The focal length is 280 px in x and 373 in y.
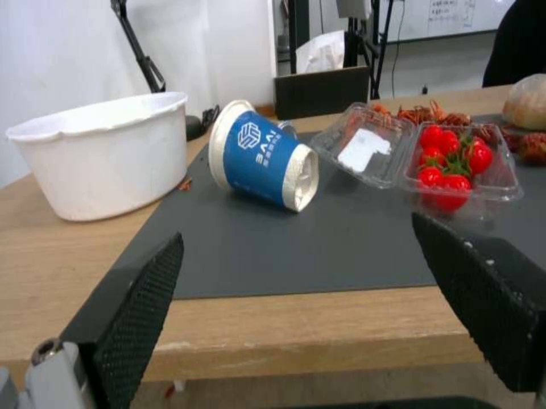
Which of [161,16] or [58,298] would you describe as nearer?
[58,298]

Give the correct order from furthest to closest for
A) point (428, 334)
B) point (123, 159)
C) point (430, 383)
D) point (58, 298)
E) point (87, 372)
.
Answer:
point (430, 383), point (123, 159), point (58, 298), point (428, 334), point (87, 372)

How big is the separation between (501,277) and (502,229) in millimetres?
232

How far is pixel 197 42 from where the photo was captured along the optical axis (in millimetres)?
736

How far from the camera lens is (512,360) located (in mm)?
73

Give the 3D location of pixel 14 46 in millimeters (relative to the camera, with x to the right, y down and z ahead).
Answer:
(-691, -329, 736)

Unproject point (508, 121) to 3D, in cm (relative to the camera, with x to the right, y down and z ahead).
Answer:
(41.6, -11.6, 48.3)

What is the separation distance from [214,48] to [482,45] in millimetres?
2921

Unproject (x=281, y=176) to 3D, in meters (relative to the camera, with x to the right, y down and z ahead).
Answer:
(0.010, -0.026, 0.297)

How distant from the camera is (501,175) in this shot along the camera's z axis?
280 millimetres

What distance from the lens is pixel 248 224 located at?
1.018ft

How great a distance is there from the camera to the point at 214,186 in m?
0.41

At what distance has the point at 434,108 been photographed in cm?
49.6

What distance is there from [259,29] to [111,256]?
552 millimetres

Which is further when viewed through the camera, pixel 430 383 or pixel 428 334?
pixel 430 383

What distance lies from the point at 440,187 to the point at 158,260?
10.38 inches

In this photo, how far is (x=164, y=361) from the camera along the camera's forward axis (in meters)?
0.19

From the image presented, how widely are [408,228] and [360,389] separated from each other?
3.023 ft

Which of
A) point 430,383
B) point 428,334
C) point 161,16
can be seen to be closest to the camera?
point 428,334

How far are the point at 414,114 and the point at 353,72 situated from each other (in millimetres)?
215

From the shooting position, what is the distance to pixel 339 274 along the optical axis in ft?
0.76

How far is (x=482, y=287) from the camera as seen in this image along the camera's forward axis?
0.08 m

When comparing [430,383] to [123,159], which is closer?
[123,159]
